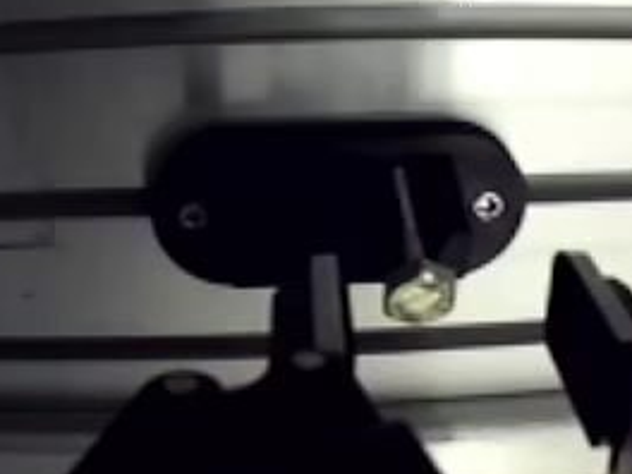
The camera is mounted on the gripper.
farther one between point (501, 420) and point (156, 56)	point (501, 420)
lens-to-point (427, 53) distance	9.6 in
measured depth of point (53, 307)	10.7 in
